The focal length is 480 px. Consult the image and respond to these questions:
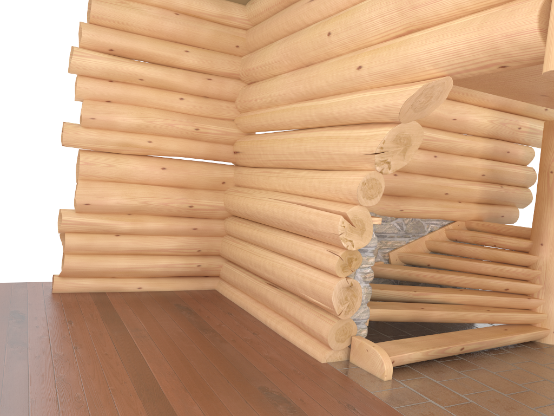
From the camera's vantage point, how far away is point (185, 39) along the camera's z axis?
6.91 metres

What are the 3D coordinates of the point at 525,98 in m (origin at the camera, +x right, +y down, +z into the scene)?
(2.98, -1.30, 5.74)

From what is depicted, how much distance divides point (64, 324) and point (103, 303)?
0.96 m

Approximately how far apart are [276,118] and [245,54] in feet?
5.63

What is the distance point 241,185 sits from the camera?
24.2 ft

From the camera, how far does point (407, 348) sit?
4.96m

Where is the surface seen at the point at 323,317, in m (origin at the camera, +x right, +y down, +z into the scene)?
(0.49, 1.15, 5.04)

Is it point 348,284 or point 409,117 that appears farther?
point 348,284

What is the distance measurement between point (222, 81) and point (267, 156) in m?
1.56

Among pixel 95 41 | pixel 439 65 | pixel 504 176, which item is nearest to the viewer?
pixel 439 65

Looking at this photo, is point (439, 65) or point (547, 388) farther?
point (547, 388)

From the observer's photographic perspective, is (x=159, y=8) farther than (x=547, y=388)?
Yes

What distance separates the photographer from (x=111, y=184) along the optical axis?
6.71 metres

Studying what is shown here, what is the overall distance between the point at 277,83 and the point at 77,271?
370cm

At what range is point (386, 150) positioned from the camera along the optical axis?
4518mm

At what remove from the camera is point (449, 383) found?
4.65 metres

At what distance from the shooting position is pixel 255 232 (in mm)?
6501

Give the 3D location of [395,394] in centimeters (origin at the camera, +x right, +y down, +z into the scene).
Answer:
(106, 166, 429)

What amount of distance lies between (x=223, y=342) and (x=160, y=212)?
8.39ft

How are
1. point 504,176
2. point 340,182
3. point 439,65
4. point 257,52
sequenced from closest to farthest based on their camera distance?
point 439,65 → point 340,182 → point 257,52 → point 504,176

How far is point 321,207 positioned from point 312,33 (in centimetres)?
198

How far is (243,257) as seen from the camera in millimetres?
6730

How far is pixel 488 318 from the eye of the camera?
593 centimetres
